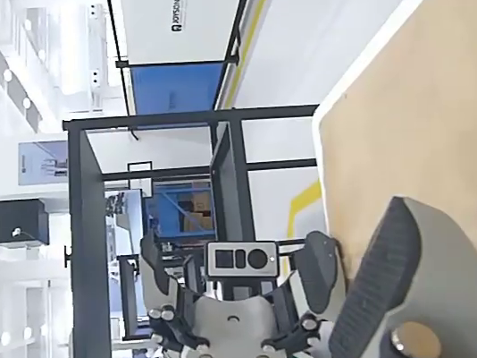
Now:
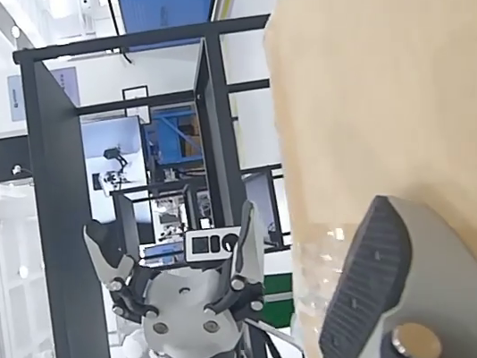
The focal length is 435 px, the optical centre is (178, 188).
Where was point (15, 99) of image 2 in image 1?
[24, 165]
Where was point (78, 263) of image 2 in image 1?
[95, 316]
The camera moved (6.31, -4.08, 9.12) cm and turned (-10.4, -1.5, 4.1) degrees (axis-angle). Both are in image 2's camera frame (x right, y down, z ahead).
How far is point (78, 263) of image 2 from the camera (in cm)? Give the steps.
Same point in image 1: (95, 316)
Lens distortion: small
Without the rotation = (95, 316) rotated by (10.4, 1.5, -4.1) degrees = (116, 238)
Parallax in x = 116 - 78 = 38 px
Pixels from centre = 116 - 178 = -62 px
Depth = (focal length * move right - pixels from centre * move ahead) / parallax = (435 * 6.31 - (-62) * 9.12) / 38 = (2744.85 - (-565.44)) / 38 = 3310.29 / 38 = 87.1 cm
